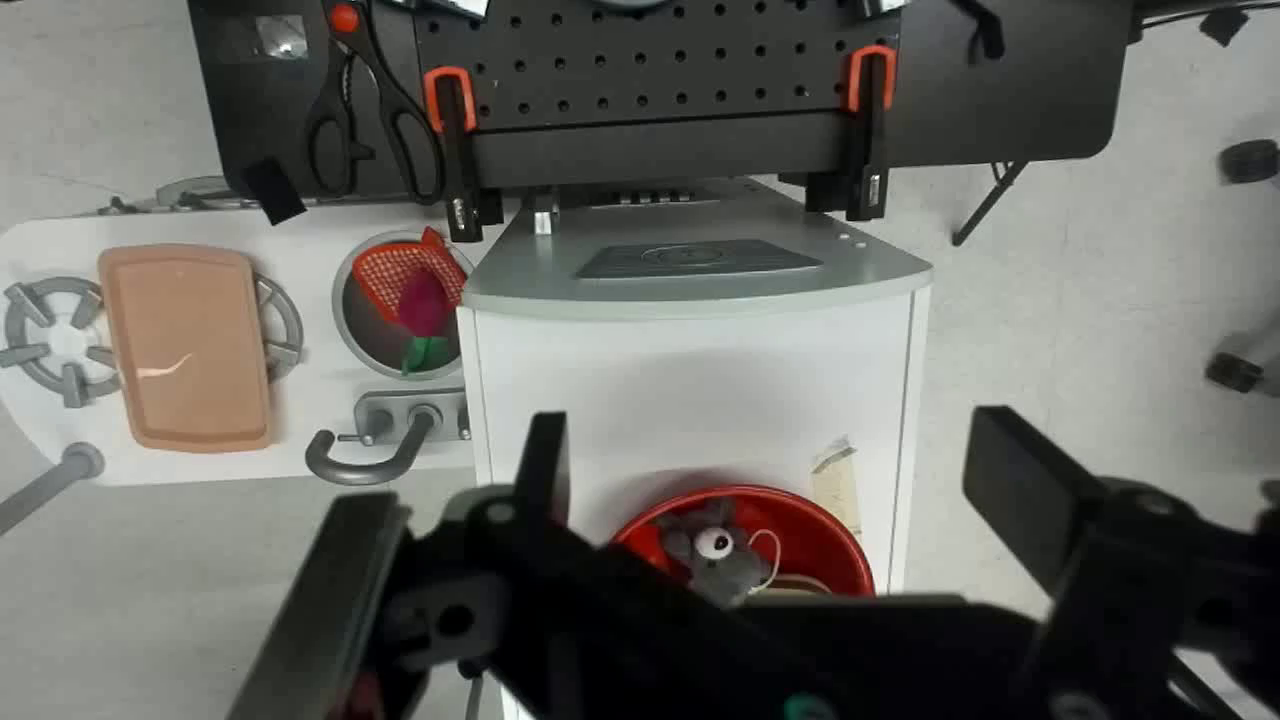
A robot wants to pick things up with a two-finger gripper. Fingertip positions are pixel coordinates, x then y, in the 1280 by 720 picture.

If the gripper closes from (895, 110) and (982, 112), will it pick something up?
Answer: No

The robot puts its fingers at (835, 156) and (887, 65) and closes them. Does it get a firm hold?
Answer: No

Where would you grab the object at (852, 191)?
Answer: [[835, 129], [892, 134]]

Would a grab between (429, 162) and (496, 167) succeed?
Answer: Yes

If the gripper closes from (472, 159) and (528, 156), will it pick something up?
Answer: No

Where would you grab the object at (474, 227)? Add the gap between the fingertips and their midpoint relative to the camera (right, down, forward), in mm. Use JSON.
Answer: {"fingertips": [[432, 157], [488, 156]], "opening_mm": 36, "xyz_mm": [-115, -131, 475]}

